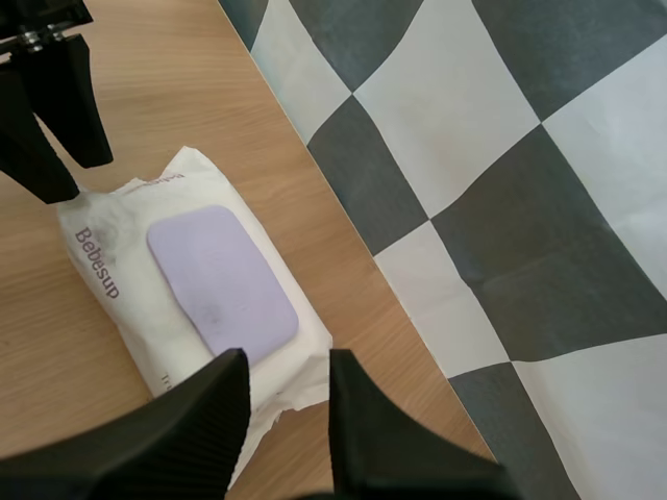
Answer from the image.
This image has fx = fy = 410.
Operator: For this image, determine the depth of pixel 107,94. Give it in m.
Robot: Its depth is about 0.371 metres.
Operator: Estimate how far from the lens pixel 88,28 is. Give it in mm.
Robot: The camera is 389 millimetres from pixel 88,28.
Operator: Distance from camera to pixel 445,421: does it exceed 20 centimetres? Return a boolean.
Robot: true
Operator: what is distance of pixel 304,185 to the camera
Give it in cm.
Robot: About 45.4 centimetres.
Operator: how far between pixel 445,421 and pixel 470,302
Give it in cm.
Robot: My estimate is 13.2 centimetres.
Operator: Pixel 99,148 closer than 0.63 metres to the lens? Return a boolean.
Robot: true
